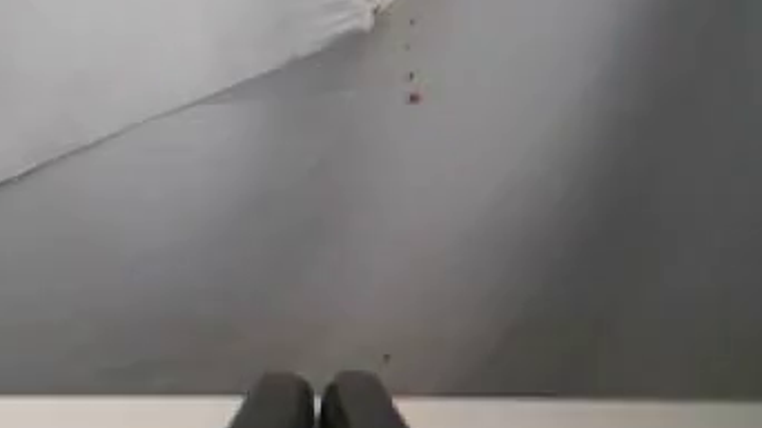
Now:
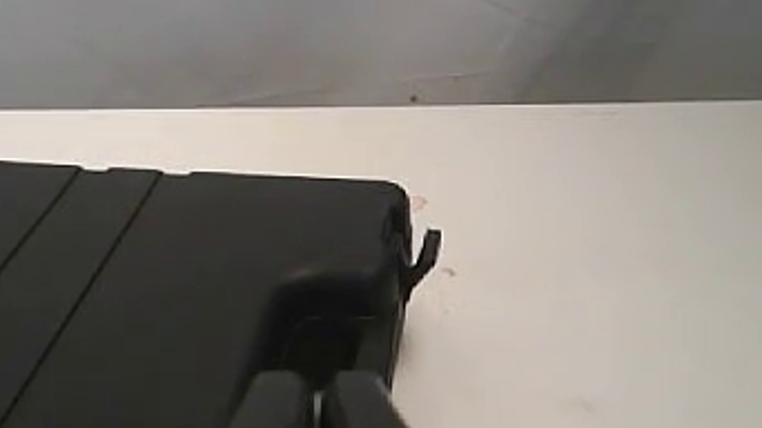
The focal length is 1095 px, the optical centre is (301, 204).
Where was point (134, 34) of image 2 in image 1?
[116, 295]
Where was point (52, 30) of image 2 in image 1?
[35, 290]
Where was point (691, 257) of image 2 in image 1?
out of view
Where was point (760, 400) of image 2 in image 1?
out of view
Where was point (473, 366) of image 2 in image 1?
out of view
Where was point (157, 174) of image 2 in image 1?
out of view
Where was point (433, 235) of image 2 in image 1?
out of view
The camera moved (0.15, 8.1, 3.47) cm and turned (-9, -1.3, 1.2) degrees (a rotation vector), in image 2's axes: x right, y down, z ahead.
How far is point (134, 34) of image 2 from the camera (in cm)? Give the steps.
Same point in image 1: (116, 295)
Lens distortion: small
Corrected for the turn = (116, 295) rotated by (9, 1.3, -1.2) degrees = (142, 126)
Shift in y = 126 − 34 = 92 px
Pixels from centre = 126 − 204 = -78 px
Depth = (focal length × move down − pixels from centre × move ahead) / shift = (1095 × 8.1 − (-78) × 3.47) / 92 = (8869.5 − (-270.66)) / 92 = 9140.16 / 92 = 99.3 cm
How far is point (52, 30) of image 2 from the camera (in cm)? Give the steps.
Same point in image 1: (35, 290)
Lens distortion: small
Corrected for the turn = (35, 290) rotated by (9, 1.3, -1.2) degrees = (61, 123)
Shift in y = 123 − 30 = 93 px
Pixels from centre = 123 − 204 = -81 px
Depth = (focal length × move down − pixels from centre × move ahead) / shift = (1095 × 8.1 − (-81) × 3.47) / 93 = (8869.5 − (-281.07)) / 93 = 9150.57 / 93 = 98.4 cm
